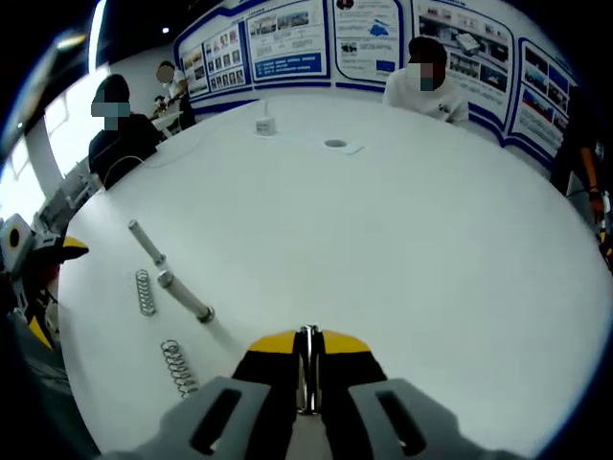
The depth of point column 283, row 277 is 6.5 inches.
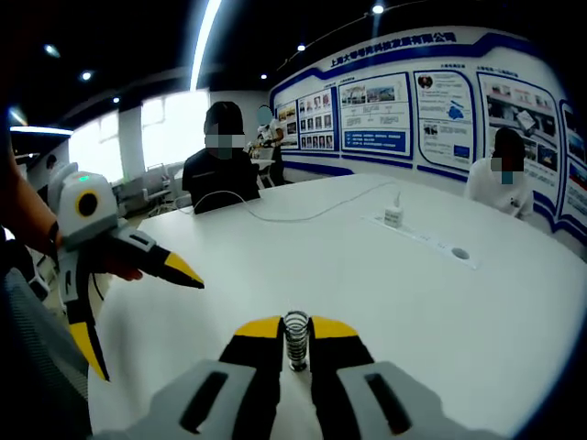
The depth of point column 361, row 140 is 92.5 inches.
